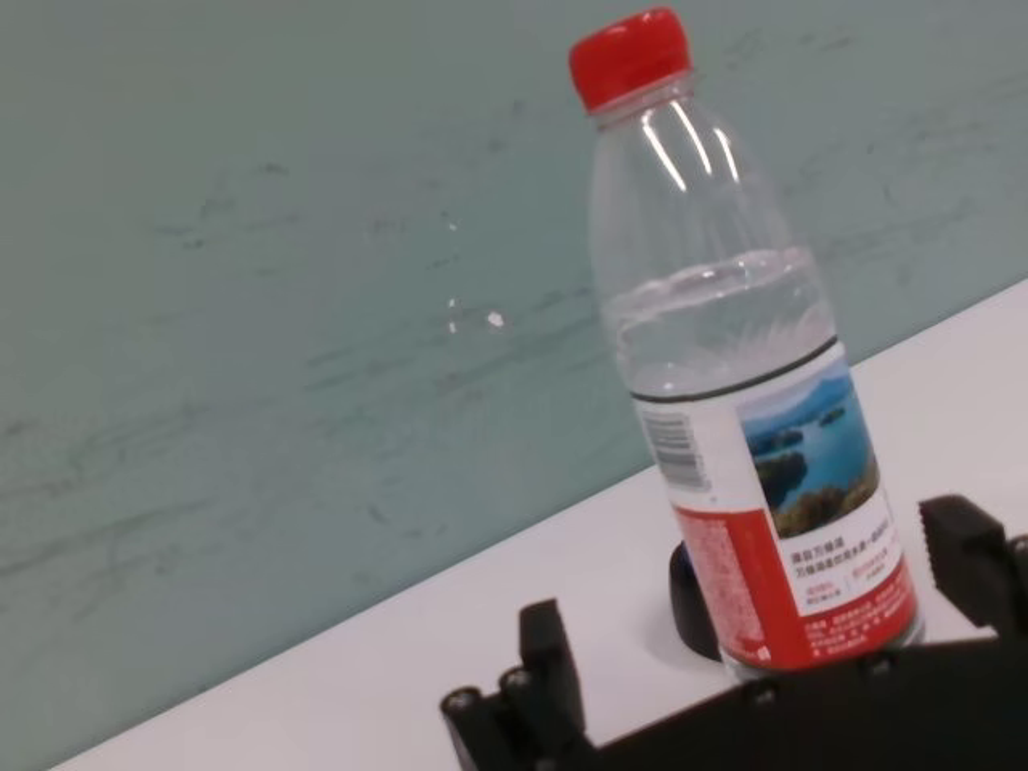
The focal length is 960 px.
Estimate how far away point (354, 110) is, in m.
0.518
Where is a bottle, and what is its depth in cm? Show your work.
Position in the image: (718, 322)
Endpoints: (624, 378), (829, 309)
Span in the image = sqrt((829 - 624)**2 + (378 - 309)**2) = 216 px
Real span ~ 6.1 cm
Depth = focal length * real span / span in the image = 960 * 6.1 / 216 = 27.1 cm
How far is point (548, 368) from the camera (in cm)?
57.7
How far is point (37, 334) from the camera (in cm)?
46.7
